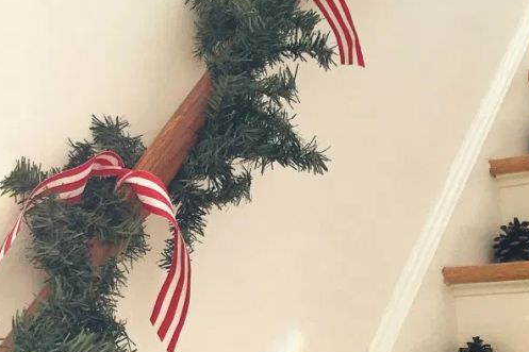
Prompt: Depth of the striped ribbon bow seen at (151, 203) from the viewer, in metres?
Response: I'd say 1.28 meters.

